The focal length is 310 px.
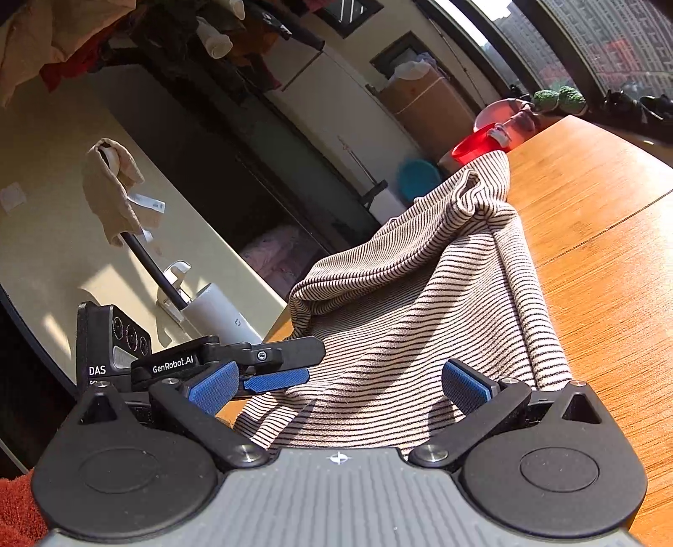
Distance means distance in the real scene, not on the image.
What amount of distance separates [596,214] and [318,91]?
2.592m

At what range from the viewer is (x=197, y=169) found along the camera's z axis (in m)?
1.761

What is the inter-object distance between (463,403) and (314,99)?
267.7 cm

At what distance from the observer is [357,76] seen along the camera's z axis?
2.076 metres

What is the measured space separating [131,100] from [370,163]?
6.125 feet

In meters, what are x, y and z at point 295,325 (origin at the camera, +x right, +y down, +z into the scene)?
(-0.053, 0.047, 0.385)

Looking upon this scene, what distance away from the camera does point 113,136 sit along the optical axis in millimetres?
901

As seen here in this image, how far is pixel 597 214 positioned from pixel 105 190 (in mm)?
814

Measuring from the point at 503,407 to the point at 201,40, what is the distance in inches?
68.75

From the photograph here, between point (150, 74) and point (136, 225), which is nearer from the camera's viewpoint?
point (136, 225)

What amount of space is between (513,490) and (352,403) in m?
0.155

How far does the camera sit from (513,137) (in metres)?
1.335

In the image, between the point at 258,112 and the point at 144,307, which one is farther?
the point at 258,112

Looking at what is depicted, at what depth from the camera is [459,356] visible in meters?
0.162

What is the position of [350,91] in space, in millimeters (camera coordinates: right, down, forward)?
(92, -1563, 2148)

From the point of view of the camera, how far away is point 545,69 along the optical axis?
1033 millimetres

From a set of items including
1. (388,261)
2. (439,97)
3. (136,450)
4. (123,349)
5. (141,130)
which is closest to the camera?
(136,450)

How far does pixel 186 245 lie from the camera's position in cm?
99.8

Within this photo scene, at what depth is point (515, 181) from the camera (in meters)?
0.287

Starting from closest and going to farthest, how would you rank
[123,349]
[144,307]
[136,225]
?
[123,349], [136,225], [144,307]

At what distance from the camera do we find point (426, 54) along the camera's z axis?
181.3cm

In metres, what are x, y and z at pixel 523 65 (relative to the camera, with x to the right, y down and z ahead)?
(1.042, -1.256, 1.197)
